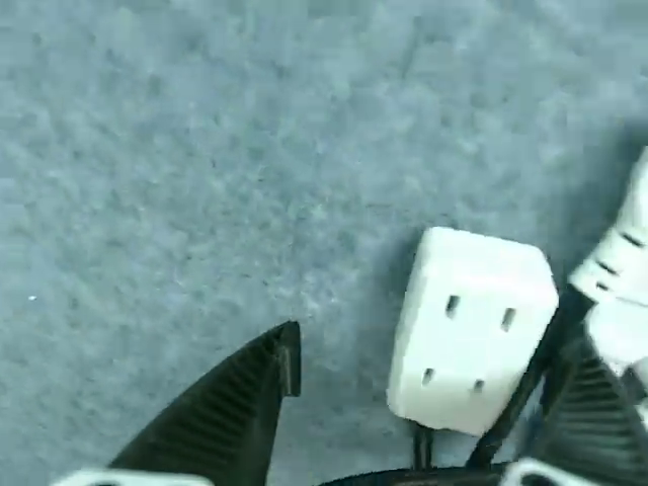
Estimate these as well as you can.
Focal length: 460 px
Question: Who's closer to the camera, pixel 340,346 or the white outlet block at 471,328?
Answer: It looks like the white outlet block at 471,328 is nearer.

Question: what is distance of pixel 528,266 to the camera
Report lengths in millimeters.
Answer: It's roughly 98 millimeters from the lens.

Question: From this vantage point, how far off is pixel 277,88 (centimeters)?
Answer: It's 10.5 centimeters away.

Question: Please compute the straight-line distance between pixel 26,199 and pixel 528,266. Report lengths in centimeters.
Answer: 13.5 centimeters or so.

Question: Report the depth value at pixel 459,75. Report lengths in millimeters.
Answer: Somewhere near 97 millimeters.

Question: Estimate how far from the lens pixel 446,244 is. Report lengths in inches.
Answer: Approximately 4.0 inches.

